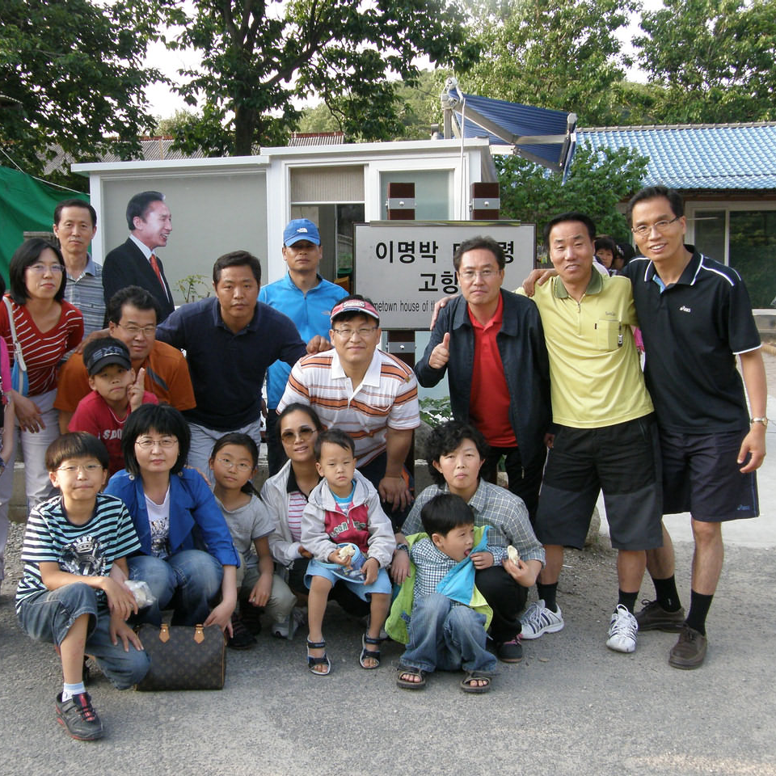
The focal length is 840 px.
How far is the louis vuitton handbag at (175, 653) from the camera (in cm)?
313.3
